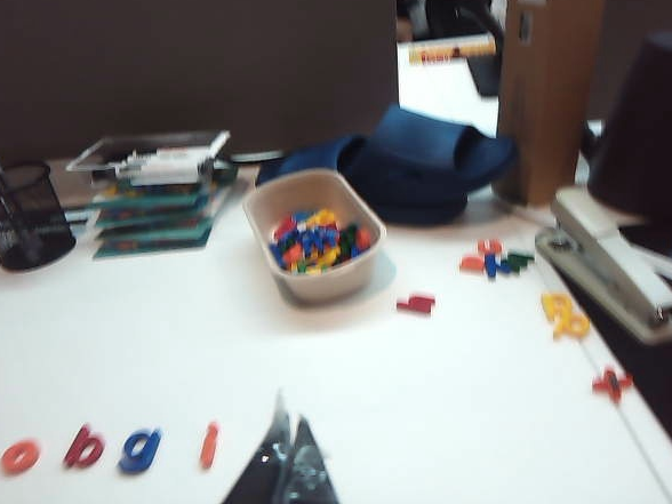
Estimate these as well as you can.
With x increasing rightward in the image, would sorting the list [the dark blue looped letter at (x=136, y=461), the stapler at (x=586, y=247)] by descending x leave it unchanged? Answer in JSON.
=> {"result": "no"}
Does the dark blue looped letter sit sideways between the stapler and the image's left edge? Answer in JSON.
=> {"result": "yes"}
